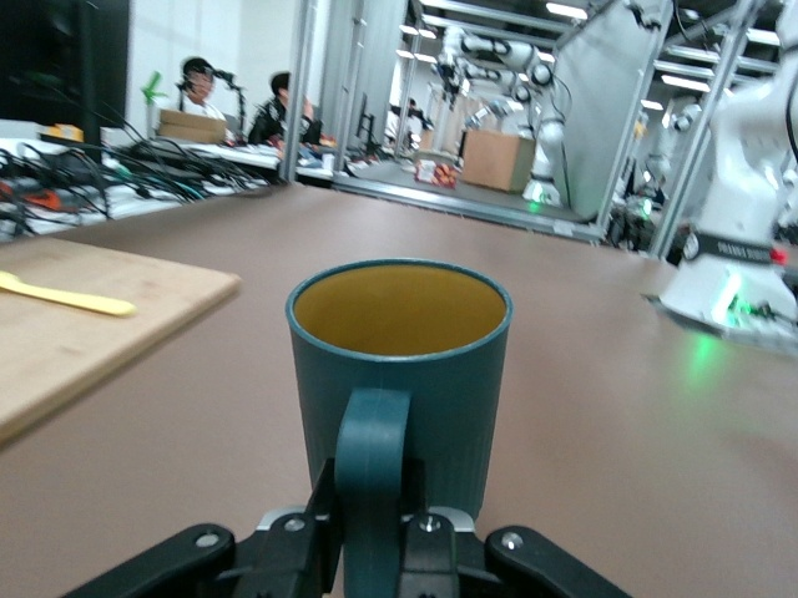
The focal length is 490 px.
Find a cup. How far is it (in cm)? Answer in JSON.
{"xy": [400, 339], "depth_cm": 20.9}
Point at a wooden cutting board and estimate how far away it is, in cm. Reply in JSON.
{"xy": [59, 349], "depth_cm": 33.7}
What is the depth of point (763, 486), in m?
0.367
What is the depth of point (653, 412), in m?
0.455
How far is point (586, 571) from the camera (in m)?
0.099
